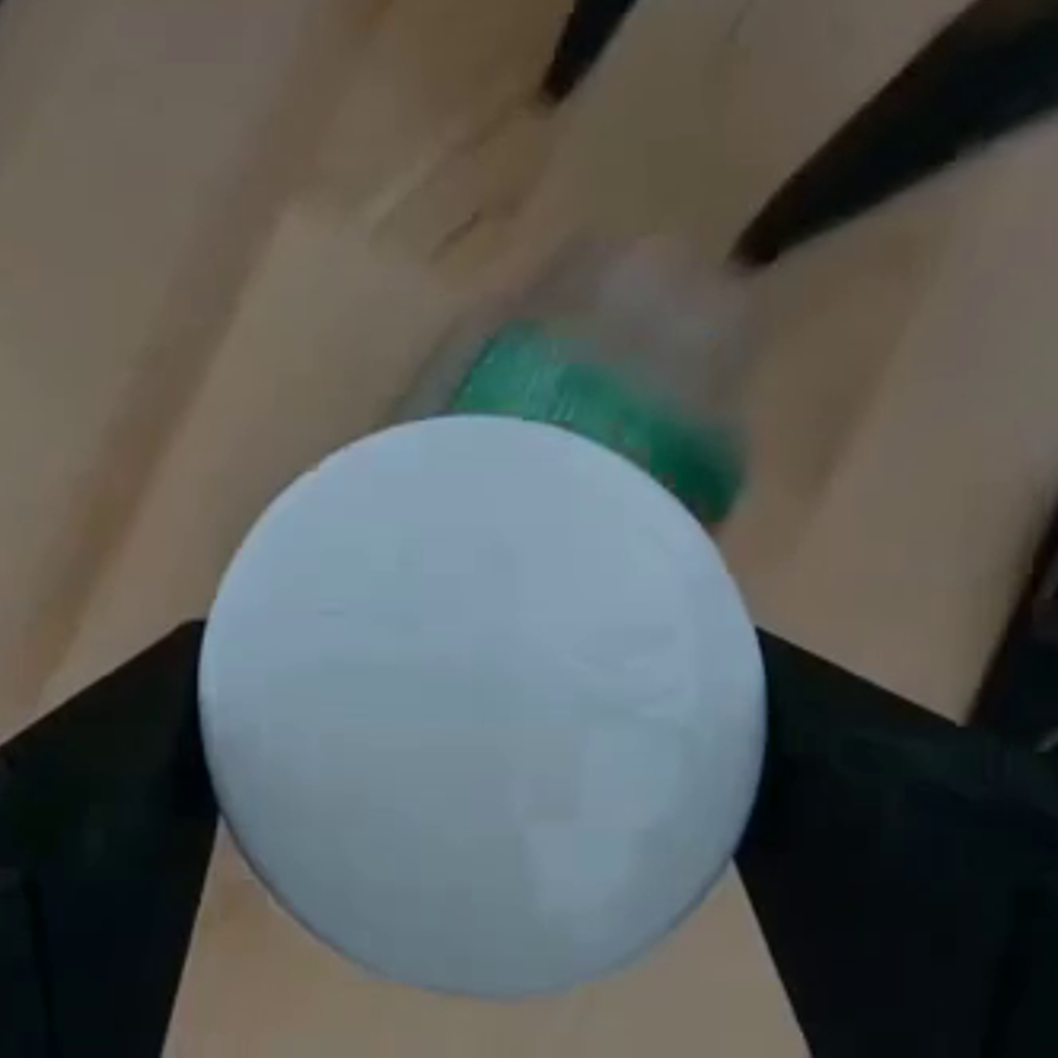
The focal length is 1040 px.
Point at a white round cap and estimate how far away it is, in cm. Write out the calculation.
Position in the image: (485, 686)
Edges: (482, 419), (482, 995)
Size in pixels = 995 - 419 = 576 px
Actual size ≈ 4.9 cm
Depth = focal length · actual size / size in pixels = 1040 · 4.9 / 576 = 8.8 cm
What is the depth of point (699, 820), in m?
0.085
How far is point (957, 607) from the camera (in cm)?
25.0
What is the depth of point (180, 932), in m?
0.088
